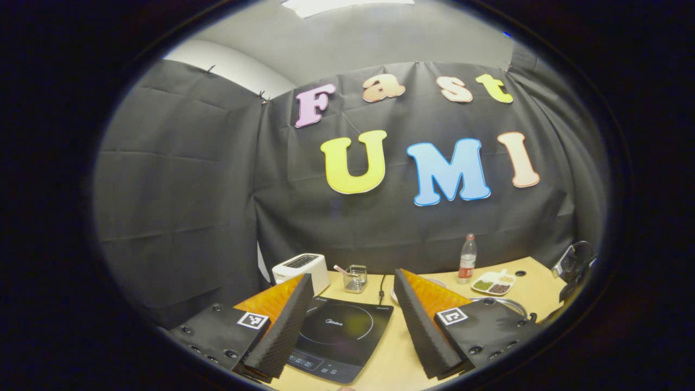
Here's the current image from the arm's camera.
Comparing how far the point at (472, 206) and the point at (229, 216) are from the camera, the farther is the point at (229, 216).
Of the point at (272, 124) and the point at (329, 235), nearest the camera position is the point at (329, 235).
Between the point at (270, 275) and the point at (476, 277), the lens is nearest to the point at (476, 277).
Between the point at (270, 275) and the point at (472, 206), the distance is 1280 mm.
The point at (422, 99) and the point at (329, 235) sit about 962 mm from each other.
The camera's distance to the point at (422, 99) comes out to 715 mm.
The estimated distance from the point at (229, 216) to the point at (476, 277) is 1319 mm.
